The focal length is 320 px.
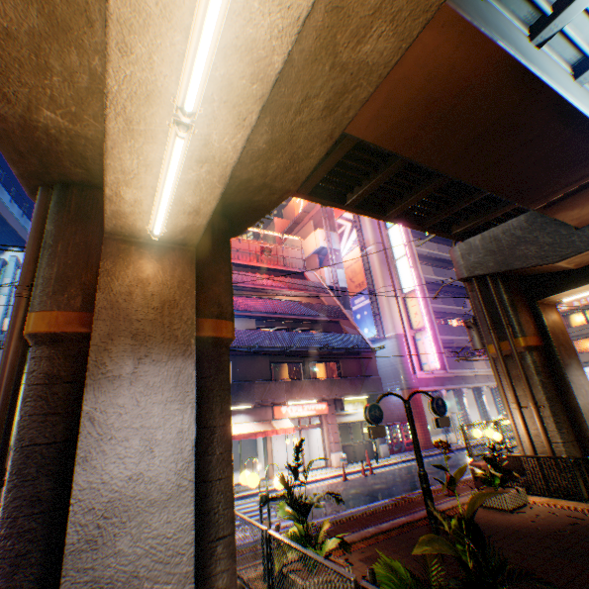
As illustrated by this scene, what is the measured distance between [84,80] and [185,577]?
6235 mm

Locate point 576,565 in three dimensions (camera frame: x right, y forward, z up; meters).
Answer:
(5.17, 5.94, -4.99)

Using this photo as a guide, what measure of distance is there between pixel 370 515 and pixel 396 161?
35.8 feet

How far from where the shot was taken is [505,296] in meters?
12.2

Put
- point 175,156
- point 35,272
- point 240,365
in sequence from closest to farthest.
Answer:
point 175,156, point 35,272, point 240,365

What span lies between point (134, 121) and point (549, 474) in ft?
45.8

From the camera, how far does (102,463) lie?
4.11 metres

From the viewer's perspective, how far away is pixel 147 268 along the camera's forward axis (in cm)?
536

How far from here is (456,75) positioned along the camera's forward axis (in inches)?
194

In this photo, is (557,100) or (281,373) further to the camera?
(281,373)

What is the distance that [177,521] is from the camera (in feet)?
14.1

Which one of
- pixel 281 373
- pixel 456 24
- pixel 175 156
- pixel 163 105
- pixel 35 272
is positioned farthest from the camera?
pixel 281 373

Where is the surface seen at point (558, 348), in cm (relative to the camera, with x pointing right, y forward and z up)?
(940, 1153, -195)

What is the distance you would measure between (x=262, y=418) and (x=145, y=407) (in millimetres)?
15692

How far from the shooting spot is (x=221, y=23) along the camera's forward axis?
2.65 metres

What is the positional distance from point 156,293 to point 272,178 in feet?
9.03

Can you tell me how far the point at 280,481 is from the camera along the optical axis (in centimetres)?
653

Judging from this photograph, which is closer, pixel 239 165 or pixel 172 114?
pixel 172 114

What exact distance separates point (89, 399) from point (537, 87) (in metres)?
8.40

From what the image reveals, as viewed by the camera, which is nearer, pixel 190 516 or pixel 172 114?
pixel 172 114

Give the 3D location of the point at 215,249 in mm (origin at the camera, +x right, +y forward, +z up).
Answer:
(-1652, 6525, 916)

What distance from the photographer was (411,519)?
353 inches

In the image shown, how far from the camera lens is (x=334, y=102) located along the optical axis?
4.17 m
